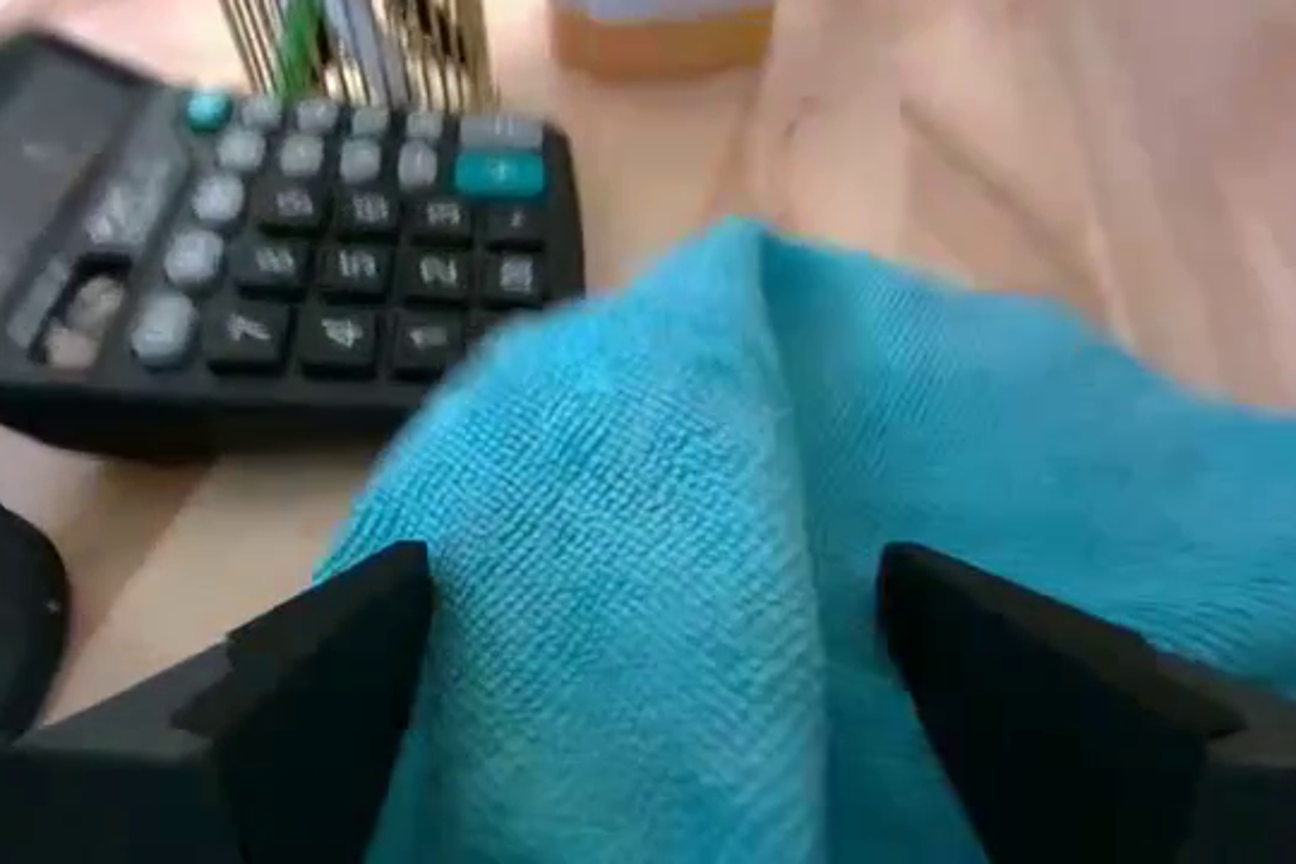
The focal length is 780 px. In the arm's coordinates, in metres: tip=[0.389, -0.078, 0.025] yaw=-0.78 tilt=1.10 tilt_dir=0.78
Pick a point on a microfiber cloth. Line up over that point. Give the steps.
Microfiber cloth: pixel (658, 476)
Where the gripper would land: (659, 575)
Error right in the picture ≈ -0.001 m
Error up in the picture ≈ 0.006 m
Picture right, in the arm's axes = (cos(yaw), sin(yaw)) = (cos(-0.78), sin(-0.78)) = (0.711, -0.703)
Picture up, in the arm's axes = (-sin(yaw), cos(yaw)) = (0.703, 0.711)
Move = error right × picture right + error up × picture up = -0.001 × (0.711, -0.703) + 0.006 × (0.703, 0.711) = (0.004, 0.005) m
Target = tip + move = (0.389, -0.078) + (0.004, 0.005) = (0.393, -0.073) m
Distance to move = √(0.004² + 0.005²) = 0.006 m
Lined up to begin with (within 0.02 m)? 0.006 < 0.02, so yes
